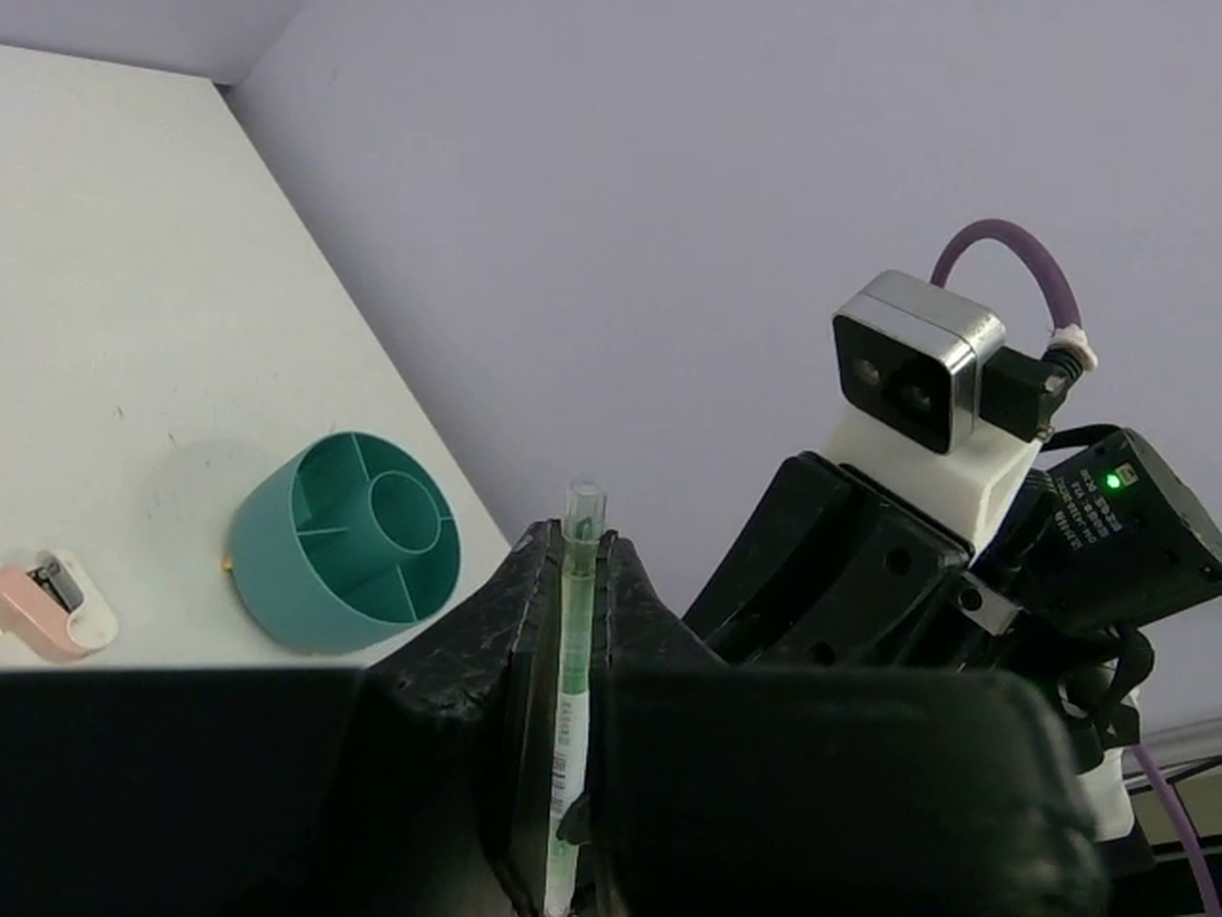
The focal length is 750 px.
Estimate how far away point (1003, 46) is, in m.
0.563
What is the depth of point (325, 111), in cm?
75.3
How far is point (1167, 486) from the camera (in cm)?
23.8
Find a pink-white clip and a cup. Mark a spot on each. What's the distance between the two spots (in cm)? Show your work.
Pink-white clip: at (50, 600), depth ≈ 40.6 cm
Cup: at (306, 612), depth ≈ 48.6 cm
Gap across the image ≈ 11.0 cm
Depth gap = 48.6 - 40.6 = 8.0 cm
Distance = √(gap across the image² + depth gap²) = √(11.0² + 8.0²) = 13.6 cm
